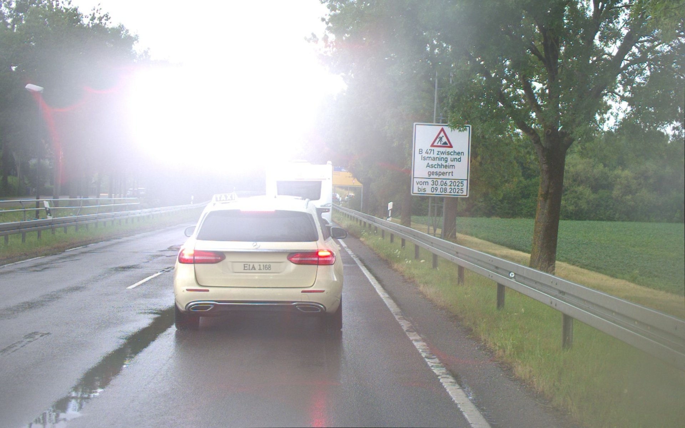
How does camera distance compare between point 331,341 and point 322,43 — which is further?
point 322,43

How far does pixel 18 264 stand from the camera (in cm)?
2566

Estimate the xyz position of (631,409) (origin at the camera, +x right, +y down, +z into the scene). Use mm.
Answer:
(1987, 1359, 8344)

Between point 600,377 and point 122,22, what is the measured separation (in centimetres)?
6990

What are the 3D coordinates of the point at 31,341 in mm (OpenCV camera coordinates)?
(-3133, 1329, 12412)

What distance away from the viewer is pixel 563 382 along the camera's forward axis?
952 centimetres

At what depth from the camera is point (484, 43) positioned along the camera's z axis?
2431 cm

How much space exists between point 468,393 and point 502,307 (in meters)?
5.87

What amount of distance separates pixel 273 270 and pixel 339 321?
90 cm

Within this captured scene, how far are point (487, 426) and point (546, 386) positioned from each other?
1.49m

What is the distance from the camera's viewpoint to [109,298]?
1766cm

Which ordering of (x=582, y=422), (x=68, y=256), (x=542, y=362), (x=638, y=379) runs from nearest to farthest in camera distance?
(x=582, y=422) → (x=638, y=379) → (x=542, y=362) → (x=68, y=256)

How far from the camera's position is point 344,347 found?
1229cm

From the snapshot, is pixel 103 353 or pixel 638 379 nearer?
pixel 638 379

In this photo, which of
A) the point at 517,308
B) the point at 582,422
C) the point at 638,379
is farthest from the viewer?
the point at 517,308

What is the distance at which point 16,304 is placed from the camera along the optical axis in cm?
1655

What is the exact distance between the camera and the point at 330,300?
12.5m

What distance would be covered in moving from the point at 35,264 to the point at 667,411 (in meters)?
19.6

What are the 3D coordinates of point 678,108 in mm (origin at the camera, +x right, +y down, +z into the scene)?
(6510, -1926, 23505)

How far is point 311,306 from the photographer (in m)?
12.4

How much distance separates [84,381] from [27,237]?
2480cm

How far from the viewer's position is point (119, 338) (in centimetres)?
1285

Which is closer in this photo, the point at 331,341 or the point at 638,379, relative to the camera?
the point at 638,379
